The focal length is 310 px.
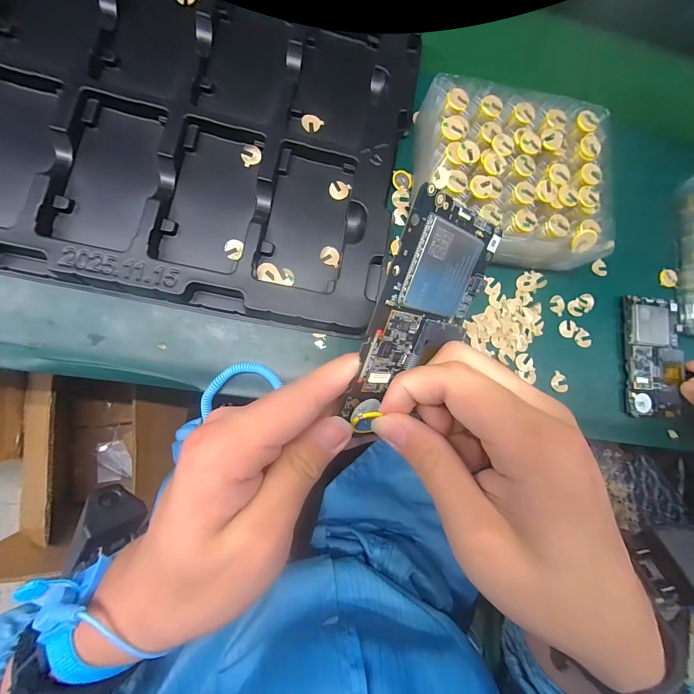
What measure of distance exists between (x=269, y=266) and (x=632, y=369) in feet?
1.251

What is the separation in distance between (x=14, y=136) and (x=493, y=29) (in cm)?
160.5

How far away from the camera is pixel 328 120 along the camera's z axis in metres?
0.306

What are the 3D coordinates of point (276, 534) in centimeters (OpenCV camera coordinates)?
(-3.0, 8.0, 13.3)

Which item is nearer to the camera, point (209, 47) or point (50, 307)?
point (50, 307)

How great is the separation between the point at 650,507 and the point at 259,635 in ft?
1.847

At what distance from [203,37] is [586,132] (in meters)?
0.365

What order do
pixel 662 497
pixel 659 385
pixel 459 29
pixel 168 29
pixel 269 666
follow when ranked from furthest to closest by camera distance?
pixel 459 29 → pixel 662 497 → pixel 659 385 → pixel 168 29 → pixel 269 666

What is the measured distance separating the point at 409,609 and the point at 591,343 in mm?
310

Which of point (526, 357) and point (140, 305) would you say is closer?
point (140, 305)

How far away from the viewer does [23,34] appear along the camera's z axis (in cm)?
27.5

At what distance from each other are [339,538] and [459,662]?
143 millimetres

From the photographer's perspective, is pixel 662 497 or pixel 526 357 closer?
pixel 526 357

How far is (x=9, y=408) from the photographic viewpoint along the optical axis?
588 millimetres

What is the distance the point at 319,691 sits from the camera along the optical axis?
17.2cm

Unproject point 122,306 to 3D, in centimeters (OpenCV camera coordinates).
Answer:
(-19.1, -3.4, 26.7)

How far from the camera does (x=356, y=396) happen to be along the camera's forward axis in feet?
0.529

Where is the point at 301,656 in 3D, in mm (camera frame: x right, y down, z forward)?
(-27, 186, 189)

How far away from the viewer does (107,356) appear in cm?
25.9

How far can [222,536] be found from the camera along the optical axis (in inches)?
4.94

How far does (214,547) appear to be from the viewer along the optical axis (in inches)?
4.88

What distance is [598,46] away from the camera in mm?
1050

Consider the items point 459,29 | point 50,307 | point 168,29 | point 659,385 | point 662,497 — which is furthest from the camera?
point 459,29
